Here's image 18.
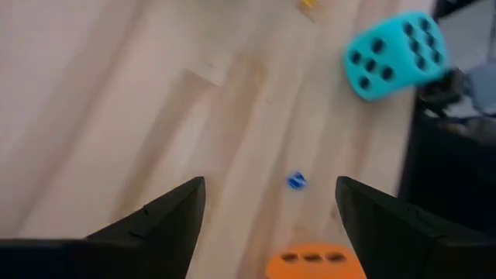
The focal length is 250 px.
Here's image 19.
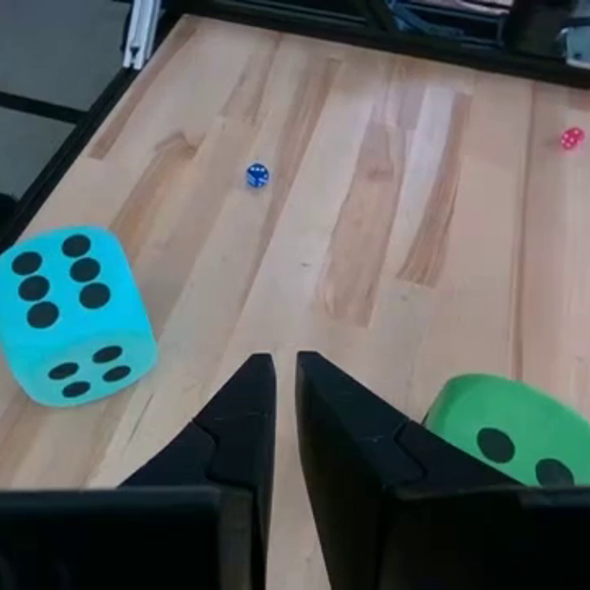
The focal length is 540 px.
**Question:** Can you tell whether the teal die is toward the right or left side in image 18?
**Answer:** Right

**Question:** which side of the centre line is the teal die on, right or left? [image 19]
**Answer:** Left

